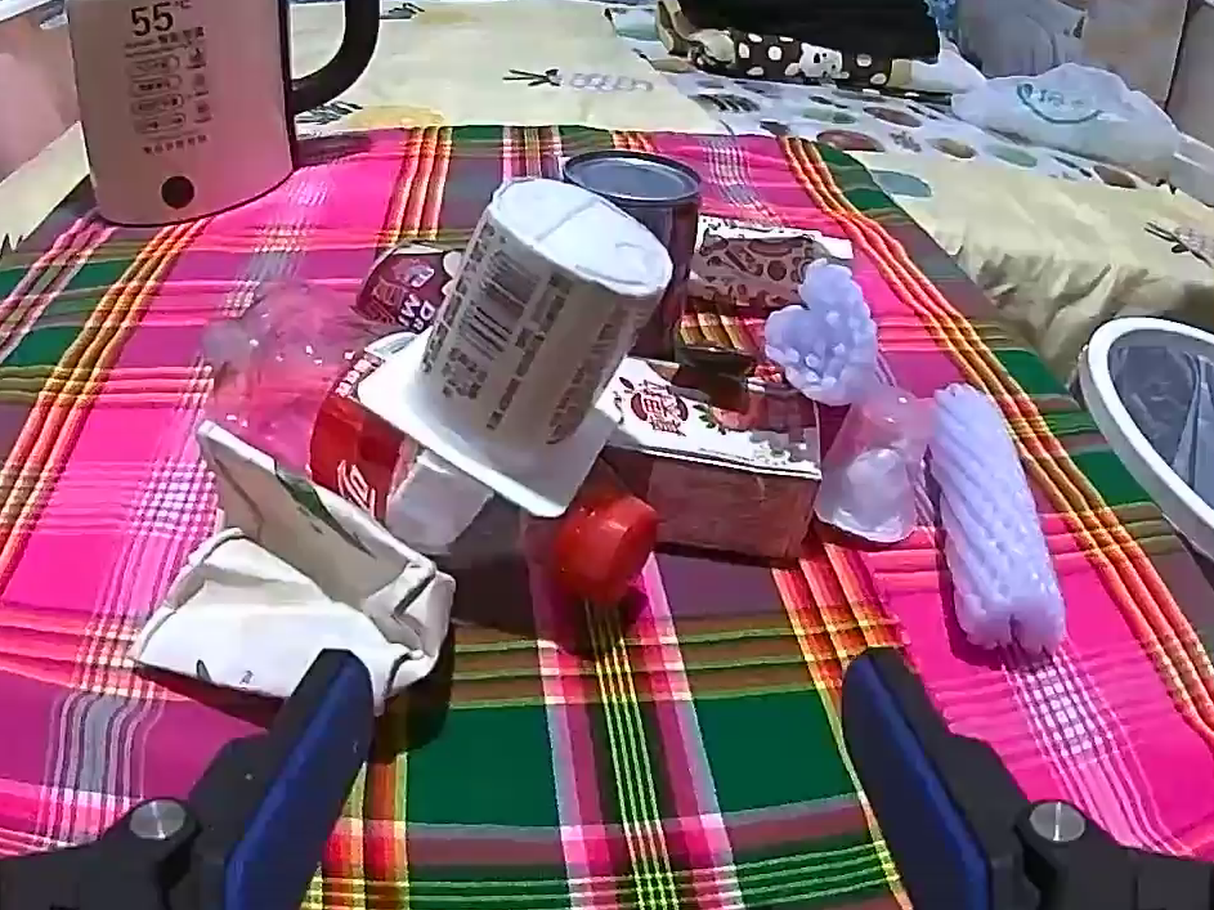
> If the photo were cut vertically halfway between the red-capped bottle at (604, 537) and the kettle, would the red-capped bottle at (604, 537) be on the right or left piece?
right
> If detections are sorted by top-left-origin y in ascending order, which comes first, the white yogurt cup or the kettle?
the kettle
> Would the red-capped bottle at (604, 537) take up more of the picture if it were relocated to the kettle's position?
no
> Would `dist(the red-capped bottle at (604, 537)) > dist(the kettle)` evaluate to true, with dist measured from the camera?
no
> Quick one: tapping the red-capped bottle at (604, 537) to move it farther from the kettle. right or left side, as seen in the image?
left
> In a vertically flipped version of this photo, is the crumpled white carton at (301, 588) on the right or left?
left
